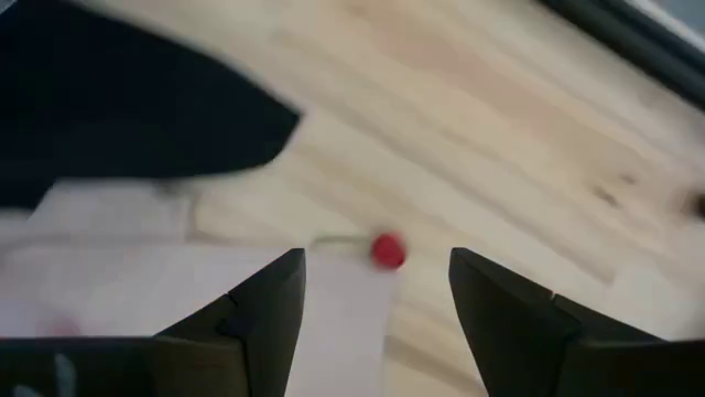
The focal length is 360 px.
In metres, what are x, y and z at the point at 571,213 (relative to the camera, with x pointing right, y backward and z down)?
(0.157, -0.254, 0.010)

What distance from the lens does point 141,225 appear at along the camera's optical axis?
0.797ft

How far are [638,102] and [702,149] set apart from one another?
59 mm

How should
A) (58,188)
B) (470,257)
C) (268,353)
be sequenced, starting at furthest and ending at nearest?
(58,188) > (470,257) > (268,353)

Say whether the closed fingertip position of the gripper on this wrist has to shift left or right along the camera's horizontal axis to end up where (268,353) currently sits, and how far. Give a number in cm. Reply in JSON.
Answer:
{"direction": "left", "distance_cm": 2.7}

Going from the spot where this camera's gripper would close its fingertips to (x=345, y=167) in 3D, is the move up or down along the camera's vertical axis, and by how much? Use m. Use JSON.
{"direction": "up", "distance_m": 0.041}

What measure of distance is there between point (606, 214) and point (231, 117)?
268 millimetres

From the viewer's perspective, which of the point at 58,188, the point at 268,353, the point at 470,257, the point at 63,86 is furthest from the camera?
the point at 58,188

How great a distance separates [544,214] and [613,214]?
5.1cm

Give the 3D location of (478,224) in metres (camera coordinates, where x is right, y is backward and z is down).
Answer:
(0.091, -0.254, 0.017)

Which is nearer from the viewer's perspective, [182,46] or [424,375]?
[182,46]

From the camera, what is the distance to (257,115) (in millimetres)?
234

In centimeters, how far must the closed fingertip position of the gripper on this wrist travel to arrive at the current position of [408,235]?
14.7

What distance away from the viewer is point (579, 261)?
0.257 meters

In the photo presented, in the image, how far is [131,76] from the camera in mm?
219

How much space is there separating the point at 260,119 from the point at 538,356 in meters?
0.209

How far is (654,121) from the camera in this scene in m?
0.250

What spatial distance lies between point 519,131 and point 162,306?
0.277 m

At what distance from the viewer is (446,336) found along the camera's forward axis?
26.1 centimetres

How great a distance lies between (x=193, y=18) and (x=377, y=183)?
0.532 ft

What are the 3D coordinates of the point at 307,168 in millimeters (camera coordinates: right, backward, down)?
(-29, -245, -22)

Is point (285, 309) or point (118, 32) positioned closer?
point (285, 309)

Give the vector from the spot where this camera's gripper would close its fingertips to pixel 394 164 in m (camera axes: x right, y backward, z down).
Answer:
(0.020, -0.138, -0.043)

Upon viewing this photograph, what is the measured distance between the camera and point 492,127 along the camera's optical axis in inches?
9.71

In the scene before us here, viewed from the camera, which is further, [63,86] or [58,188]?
[58,188]

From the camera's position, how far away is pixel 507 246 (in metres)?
0.256

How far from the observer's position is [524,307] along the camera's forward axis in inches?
2.77
